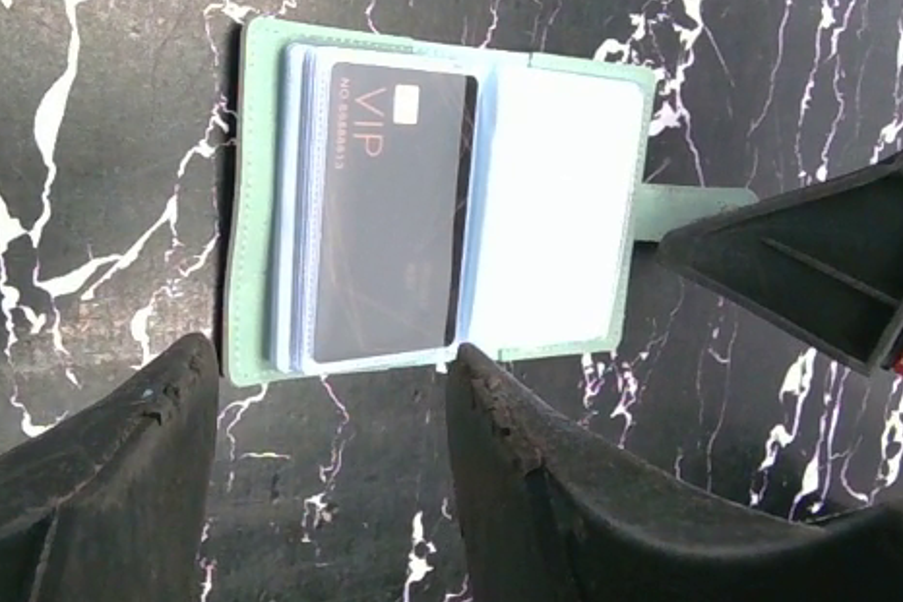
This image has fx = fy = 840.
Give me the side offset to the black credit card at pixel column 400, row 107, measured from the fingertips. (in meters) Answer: It comes to 0.019 m right.
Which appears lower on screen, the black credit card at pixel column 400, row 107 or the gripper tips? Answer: In the picture, the gripper tips appear lower than the black credit card at pixel column 400, row 107.
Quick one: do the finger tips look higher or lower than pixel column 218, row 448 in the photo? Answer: The finger tips are higher in the photo.
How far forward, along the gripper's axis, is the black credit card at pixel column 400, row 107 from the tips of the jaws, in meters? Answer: The black credit card at pixel column 400, row 107 is 0.107 m ahead.
